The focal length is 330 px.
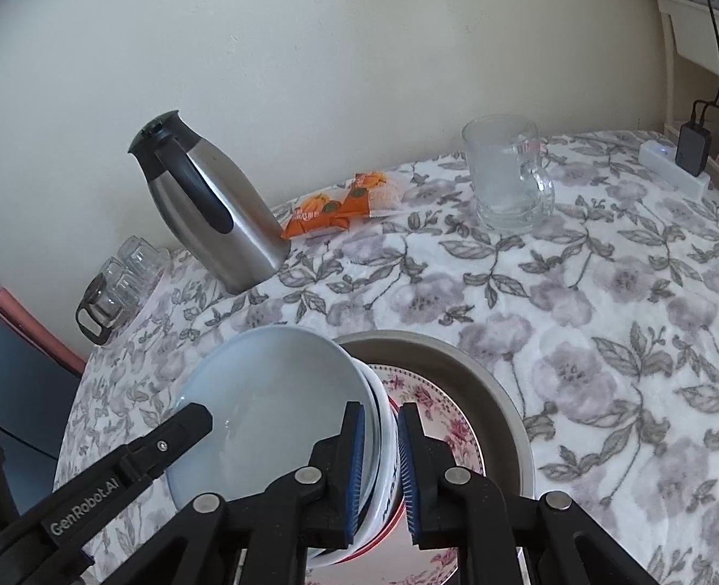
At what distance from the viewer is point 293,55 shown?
1.373ft

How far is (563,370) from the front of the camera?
231 mm

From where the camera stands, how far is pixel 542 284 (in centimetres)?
28.7

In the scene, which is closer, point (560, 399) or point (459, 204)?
point (560, 399)

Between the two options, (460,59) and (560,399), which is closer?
(560,399)

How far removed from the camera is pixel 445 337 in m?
0.297

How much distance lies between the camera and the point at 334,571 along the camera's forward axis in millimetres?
168

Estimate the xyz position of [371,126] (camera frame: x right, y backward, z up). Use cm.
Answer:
(1.8, -51.4, 28.2)

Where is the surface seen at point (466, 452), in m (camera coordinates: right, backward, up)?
(0.066, -0.181, -0.098)

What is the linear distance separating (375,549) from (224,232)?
341 millimetres

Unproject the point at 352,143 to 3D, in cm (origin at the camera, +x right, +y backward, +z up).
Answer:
(-1.5, -53.9, 26.0)

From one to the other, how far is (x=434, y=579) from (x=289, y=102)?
61.6cm

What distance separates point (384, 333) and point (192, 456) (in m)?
0.164

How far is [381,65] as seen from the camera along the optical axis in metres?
0.430

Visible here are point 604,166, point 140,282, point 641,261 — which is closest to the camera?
point 641,261

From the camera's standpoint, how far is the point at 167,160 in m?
0.289

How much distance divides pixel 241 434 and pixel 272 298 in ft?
0.961

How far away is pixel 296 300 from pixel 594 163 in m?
0.459

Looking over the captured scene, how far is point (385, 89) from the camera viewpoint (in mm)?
462

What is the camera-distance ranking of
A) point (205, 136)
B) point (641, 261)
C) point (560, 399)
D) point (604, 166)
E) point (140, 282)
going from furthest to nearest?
point (140, 282)
point (205, 136)
point (604, 166)
point (641, 261)
point (560, 399)

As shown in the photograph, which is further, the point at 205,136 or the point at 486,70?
the point at 205,136

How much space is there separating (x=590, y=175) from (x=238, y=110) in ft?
1.826

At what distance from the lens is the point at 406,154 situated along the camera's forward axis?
548 millimetres
